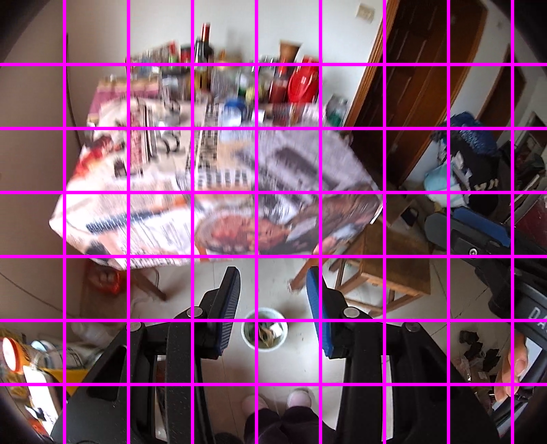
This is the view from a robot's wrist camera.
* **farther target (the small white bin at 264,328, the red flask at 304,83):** The small white bin
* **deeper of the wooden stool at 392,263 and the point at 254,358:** The point at 254,358
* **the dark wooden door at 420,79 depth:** 1074 mm
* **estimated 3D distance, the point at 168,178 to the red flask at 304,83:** 501 mm
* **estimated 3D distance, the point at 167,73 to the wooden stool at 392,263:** 979 mm
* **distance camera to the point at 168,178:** 383 mm
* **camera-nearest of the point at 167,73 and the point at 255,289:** The point at 167,73
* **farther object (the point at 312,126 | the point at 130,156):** The point at 312,126
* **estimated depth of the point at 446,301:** 1059 mm
